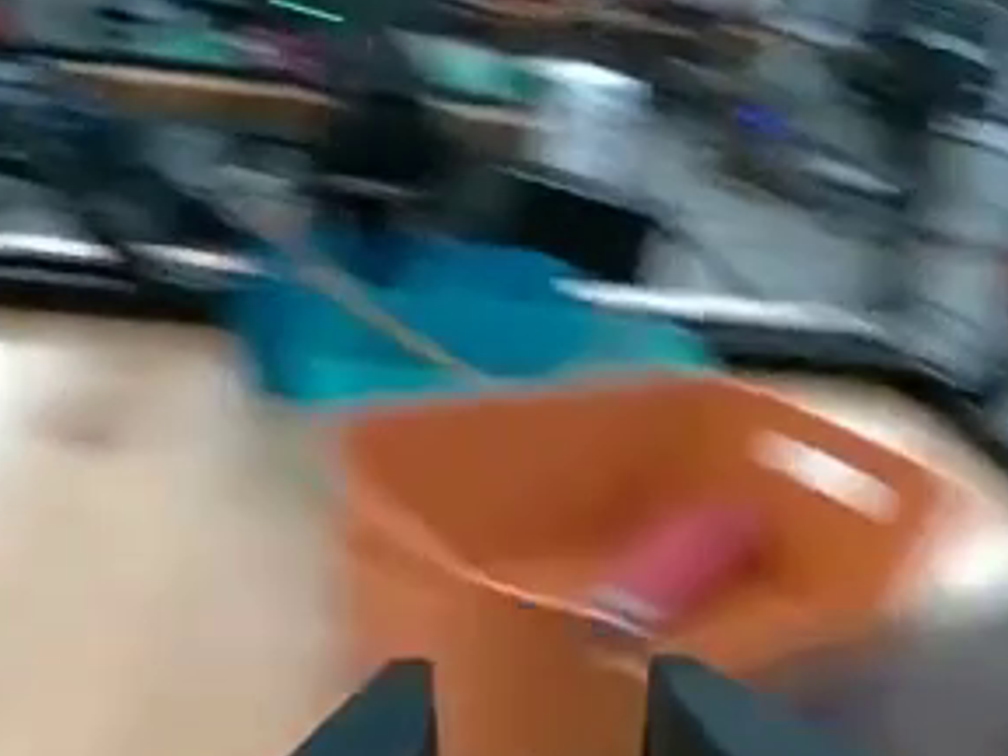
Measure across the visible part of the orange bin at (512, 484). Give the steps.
True span ≈ 20.4 cm
Edges: (350, 615), (911, 560)
Span in pixels = sqrt((911 - 350)^2 + (615 - 560)^2) = 564 px
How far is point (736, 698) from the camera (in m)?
0.094
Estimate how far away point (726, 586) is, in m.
0.471
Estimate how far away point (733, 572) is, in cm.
47.6
